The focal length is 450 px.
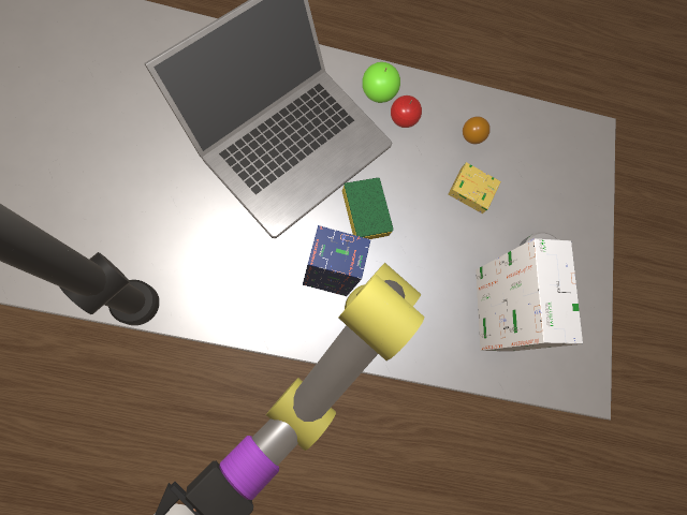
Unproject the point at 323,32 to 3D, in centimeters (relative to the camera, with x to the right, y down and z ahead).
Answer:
(-9.3, -105.1, 211.8)

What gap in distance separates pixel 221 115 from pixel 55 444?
1.371 meters

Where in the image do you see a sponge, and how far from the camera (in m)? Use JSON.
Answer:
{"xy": [367, 208], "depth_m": 0.875}

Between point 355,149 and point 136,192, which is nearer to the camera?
point 136,192

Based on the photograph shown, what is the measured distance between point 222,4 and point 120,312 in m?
1.825

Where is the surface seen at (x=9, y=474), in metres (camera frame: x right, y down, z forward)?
(-1.115, 0.725, 1.511)

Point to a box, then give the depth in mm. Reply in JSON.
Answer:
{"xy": [529, 298], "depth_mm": 706}

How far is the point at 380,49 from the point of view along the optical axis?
2137 mm

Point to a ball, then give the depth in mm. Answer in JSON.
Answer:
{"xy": [476, 130], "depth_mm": 935}

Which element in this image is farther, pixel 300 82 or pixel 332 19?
pixel 332 19

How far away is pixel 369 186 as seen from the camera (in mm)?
888

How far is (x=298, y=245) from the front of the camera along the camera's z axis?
0.875 metres

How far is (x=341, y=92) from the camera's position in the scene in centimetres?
95.9

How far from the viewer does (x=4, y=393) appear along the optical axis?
156.9 cm

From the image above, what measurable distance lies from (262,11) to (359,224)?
0.416 metres

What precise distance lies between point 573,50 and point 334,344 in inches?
94.43

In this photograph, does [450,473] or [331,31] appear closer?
[450,473]

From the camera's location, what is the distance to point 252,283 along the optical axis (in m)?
0.844

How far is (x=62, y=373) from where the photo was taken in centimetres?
160.8

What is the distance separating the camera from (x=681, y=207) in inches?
84.48
